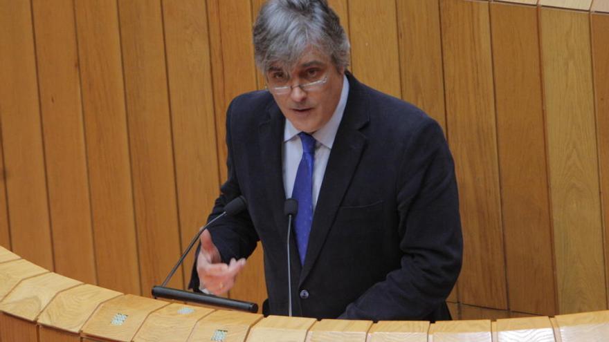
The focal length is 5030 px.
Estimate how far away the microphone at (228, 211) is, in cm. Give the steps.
Opposite edges: (239, 196), (239, 310)
Actual span across the view ≈ 19.4 cm
Span in pixels = 310 - 196 = 114 px
Distance from the camera = focal length · actual span / span in pixels = 5030 · 19.4 / 114 = 856.0 cm
